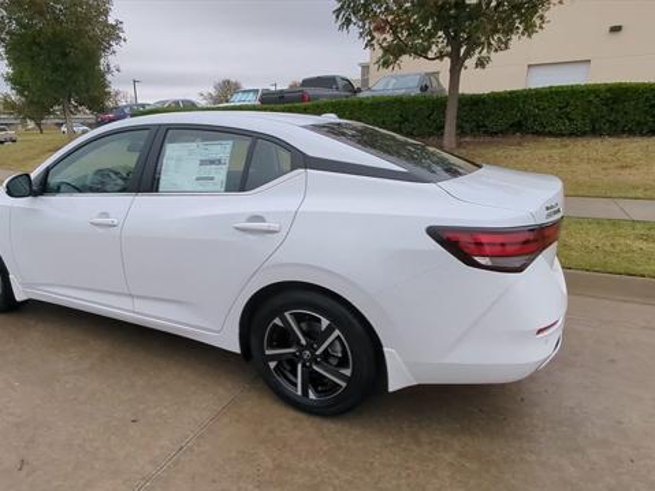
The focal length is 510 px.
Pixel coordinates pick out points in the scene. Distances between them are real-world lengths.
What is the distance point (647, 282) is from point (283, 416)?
331cm

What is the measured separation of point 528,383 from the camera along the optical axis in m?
3.09

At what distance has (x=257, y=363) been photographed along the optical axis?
9.28 feet

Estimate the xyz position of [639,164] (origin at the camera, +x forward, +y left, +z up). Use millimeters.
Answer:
(8952, -5190, 1351)

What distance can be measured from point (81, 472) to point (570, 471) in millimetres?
2230

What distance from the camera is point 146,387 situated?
2.97 meters

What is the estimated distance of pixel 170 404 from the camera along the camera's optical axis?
2815mm

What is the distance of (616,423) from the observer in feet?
8.97

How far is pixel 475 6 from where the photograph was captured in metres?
8.95

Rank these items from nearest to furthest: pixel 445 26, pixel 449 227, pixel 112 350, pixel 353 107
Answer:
1. pixel 449 227
2. pixel 112 350
3. pixel 445 26
4. pixel 353 107

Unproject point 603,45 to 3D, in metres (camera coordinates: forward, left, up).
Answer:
(19.81, -10.23, 7.44)

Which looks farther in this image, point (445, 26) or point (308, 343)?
point (445, 26)

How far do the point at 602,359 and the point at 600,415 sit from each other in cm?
71

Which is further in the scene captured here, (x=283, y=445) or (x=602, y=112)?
(x=602, y=112)

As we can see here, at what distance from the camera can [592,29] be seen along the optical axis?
19.8 metres

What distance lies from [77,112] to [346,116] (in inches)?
744

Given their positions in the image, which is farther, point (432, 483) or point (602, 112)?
point (602, 112)

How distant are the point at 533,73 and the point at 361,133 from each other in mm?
20538

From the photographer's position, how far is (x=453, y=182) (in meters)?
2.59

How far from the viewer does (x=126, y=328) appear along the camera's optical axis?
378 cm

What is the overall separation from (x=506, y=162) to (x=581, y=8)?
1382 centimetres

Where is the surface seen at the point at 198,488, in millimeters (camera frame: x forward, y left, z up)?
(2189, 569, -1075)

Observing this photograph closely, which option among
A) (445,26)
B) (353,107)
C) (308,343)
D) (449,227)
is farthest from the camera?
(353,107)
